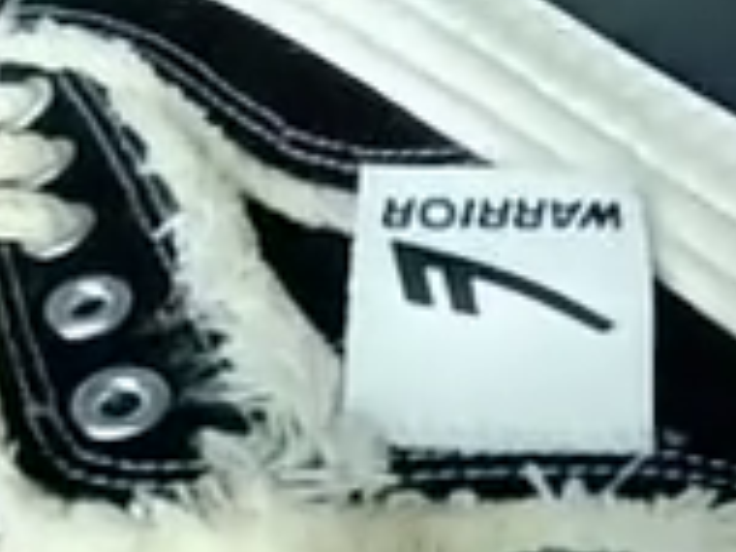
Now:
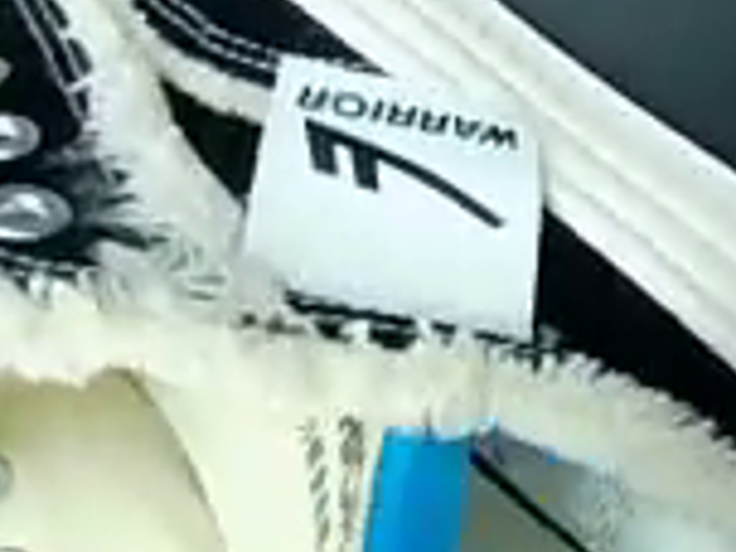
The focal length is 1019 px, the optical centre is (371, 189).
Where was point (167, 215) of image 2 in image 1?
[263, 383]
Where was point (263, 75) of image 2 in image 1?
[348, 181]
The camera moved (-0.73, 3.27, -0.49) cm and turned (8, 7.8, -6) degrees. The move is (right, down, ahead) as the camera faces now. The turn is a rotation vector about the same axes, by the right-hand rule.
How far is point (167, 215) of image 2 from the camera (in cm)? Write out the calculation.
Match in image 1: (263, 383)
Lens distortion: small
With the camera's turn undone = (263, 383) rotated by (-8, -7.8, 6) degrees = (84, 522)
Disparity in y = 522 - 215 = 307 px
Pixels from centre = 522 - 189 = 333 px
Depth = (focal length * move down - pixels from centre * move ahead) / disparity = (1019 * 3.27 - 333 * (-0.49)) / 307 = (3332.13 - (-163.17)) / 307 = 3495.3 / 307 = 11.4 cm
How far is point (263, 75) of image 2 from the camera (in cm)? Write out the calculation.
Match in image 1: (348, 181)
Lens distortion: small
With the camera's turn undone = (348, 181) rotated by (-8, -7.8, 6) degrees = (201, 315)
Disparity in y = 315 - 75 = 240 px
Pixels from centre = 315 - 189 = 126 px
Depth = (focal length * move down - pixels from centre * move ahead) / disparity = (1019 * 3.27 - 126 * (-0.49)) / 240 = (3332.13 - (-61.74)) / 240 = 3393.87 / 240 = 14.1 cm
